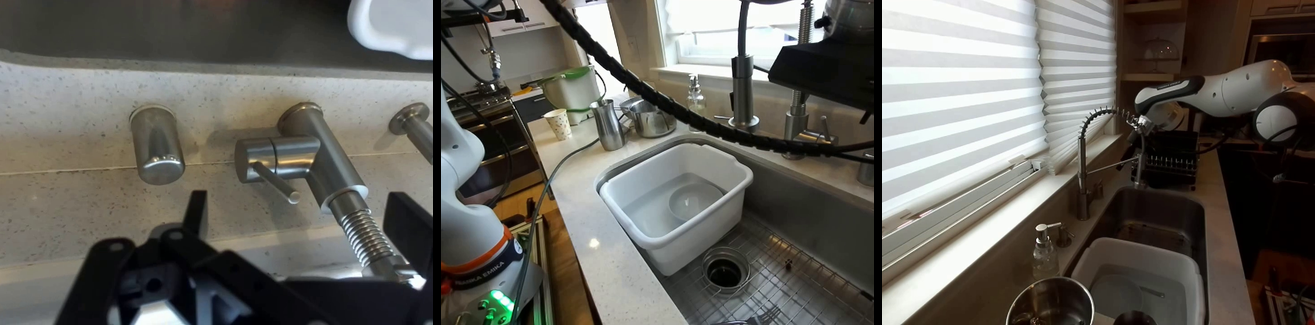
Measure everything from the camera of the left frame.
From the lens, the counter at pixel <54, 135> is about 326 millimeters away.
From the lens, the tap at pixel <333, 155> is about 321 millimeters away.
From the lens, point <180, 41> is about 329 millimeters away.
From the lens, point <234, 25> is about 370 millimeters away.
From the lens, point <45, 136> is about 324 millimeters away.
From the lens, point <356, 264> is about 349 millimeters away.
